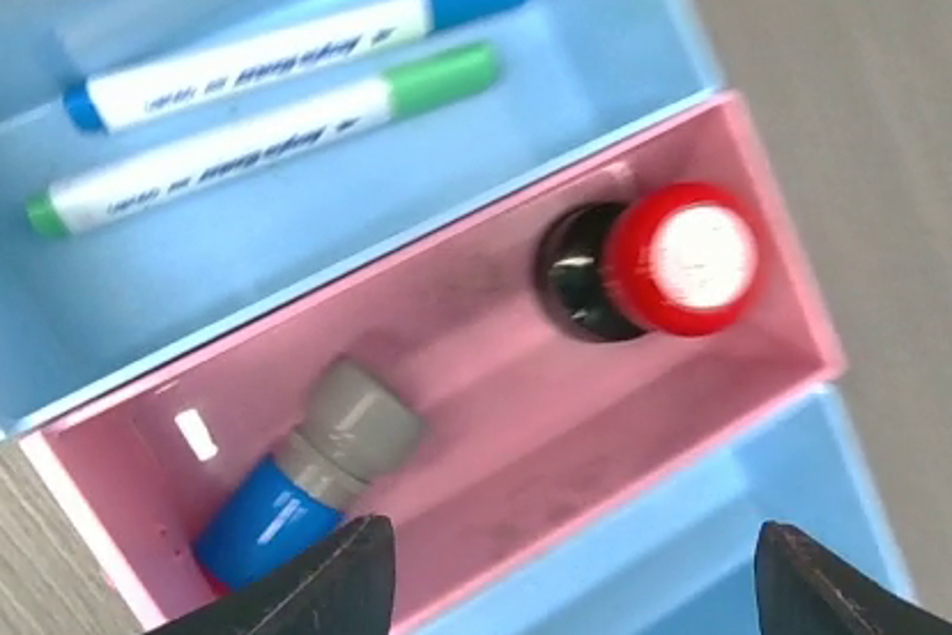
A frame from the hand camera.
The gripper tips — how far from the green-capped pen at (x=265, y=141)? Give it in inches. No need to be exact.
The separation between the fingertips and the green-capped pen at (x=265, y=141) measures 6in.
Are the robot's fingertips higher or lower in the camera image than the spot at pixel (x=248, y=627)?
In the camera image, the robot's fingertips appear higher than the spot at pixel (x=248, y=627).
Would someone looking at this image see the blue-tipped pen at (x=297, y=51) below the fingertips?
No.
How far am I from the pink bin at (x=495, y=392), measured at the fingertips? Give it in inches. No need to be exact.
The pink bin sits 5in from the gripper's fingertips.
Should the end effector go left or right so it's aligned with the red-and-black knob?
To center on the red-and-black knob, the arm must translate right.
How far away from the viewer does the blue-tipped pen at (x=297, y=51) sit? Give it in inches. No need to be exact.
The blue-tipped pen at (x=297, y=51) lies at roughly 9in from the camera.
